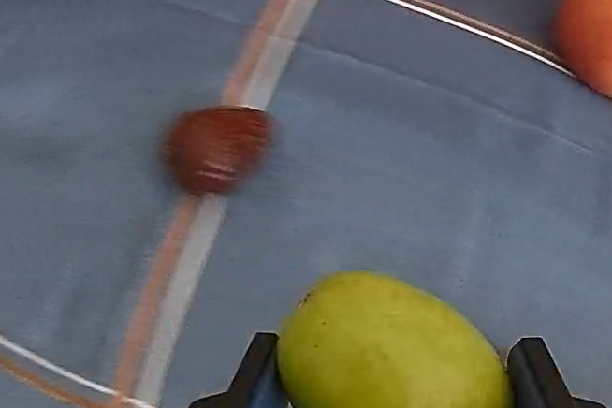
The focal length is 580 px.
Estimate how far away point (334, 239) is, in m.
0.228
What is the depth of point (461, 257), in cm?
23.6
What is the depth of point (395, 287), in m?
0.107
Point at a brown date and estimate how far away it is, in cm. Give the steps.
Location: (212, 148)
Opposite edges: (164, 150), (267, 150)
Apparent size = 267 - 164 = 103 px
Physical size: about 4.0 cm
Depth = focal length * physical size / apparent size = 580 * 4.0 / 103 = 22.5 cm
